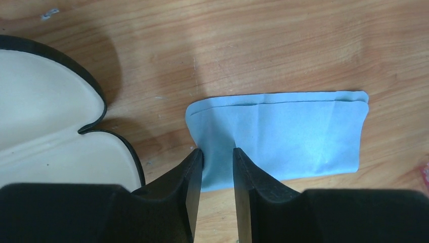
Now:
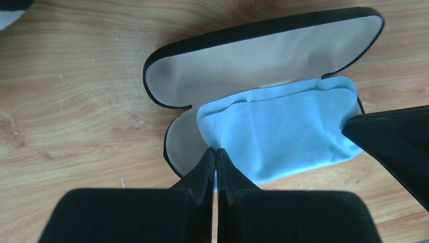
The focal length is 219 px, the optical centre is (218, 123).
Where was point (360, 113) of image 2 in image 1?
moved
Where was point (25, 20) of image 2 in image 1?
out of view
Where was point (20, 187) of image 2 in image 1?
out of view
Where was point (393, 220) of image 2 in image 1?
out of view
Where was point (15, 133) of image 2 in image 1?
out of view
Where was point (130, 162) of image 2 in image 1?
out of view
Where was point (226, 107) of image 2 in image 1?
moved
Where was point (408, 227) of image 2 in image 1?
out of view
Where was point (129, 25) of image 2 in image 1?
out of view
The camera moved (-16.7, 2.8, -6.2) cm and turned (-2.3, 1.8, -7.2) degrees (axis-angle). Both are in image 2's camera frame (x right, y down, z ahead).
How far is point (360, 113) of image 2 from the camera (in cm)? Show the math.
Same point in image 1: it moved, so can't triangulate
Depth ≈ 15.1 cm
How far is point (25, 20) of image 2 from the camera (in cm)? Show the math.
Same point in image 1: out of view, so can't triangulate
Depth ≈ 13.7 cm
